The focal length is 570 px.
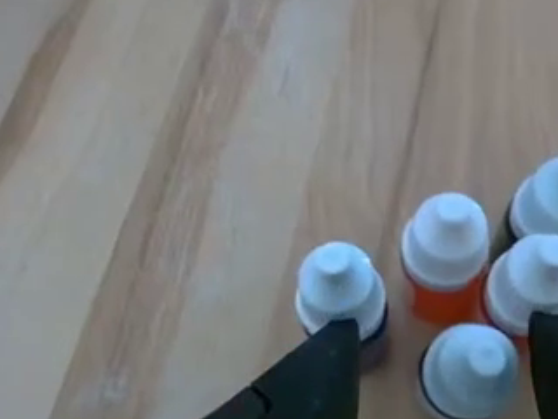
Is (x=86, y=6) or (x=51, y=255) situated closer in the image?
(x=51, y=255)

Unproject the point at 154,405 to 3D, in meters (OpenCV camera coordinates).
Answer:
(-0.029, 0.046, 0.139)

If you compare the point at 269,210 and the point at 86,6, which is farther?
the point at 86,6

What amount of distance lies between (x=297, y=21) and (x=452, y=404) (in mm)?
126

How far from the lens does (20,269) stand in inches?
6.30

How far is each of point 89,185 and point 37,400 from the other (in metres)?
0.057

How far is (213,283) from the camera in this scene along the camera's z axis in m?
0.149

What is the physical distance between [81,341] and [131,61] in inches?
3.31

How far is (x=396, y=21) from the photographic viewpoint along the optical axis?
0.174m

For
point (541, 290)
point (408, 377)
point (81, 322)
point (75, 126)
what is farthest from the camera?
point (75, 126)

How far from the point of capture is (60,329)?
5.95 inches

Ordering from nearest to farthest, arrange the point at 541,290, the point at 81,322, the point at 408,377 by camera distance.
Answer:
the point at 541,290, the point at 408,377, the point at 81,322

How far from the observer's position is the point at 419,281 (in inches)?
4.41

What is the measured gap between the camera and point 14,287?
0.158 meters

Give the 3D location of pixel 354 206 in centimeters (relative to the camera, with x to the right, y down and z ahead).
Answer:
(2.1, -0.1, 15.1)

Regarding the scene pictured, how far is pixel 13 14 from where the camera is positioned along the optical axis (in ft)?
0.650

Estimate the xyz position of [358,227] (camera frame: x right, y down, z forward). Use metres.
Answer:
(0.021, 0.005, 0.148)

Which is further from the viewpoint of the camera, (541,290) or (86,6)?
(86,6)

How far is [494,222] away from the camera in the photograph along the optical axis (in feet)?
0.466

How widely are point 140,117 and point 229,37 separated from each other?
37 mm

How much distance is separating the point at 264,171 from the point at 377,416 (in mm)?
71

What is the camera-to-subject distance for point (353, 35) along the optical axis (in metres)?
0.174

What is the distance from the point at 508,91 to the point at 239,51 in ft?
0.268
